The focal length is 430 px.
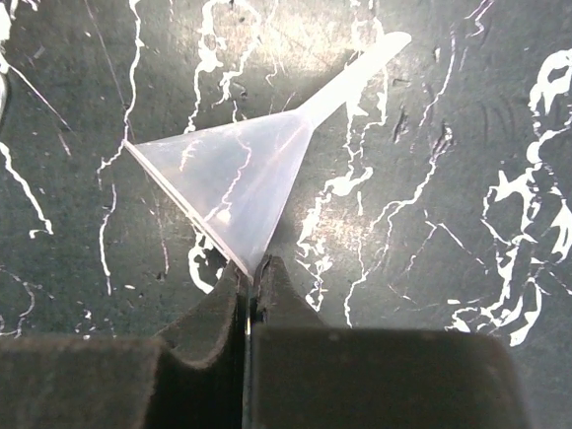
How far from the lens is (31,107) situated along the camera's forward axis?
17.8 centimetres

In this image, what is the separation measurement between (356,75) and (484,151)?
0.071 m

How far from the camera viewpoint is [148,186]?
0.627 ft

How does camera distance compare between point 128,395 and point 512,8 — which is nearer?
point 128,395

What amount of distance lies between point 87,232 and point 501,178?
19.6 centimetres

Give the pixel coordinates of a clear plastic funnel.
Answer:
(245, 180)

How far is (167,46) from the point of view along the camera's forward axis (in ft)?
0.579

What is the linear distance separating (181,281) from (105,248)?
0.039 m

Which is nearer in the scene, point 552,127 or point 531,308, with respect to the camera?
point 552,127

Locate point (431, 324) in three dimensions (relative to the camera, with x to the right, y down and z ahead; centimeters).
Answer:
(7.6, 5.7, 22.3)

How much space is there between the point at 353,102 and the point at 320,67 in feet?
0.069

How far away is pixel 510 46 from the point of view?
7.43 inches

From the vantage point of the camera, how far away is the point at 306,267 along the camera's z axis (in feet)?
0.683

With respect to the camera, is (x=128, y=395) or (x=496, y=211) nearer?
(x=128, y=395)

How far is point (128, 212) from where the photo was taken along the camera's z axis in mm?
194

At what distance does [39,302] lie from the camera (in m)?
0.201

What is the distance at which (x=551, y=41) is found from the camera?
190mm

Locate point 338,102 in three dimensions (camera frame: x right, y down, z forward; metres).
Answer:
(0.023, -0.049, 0.188)
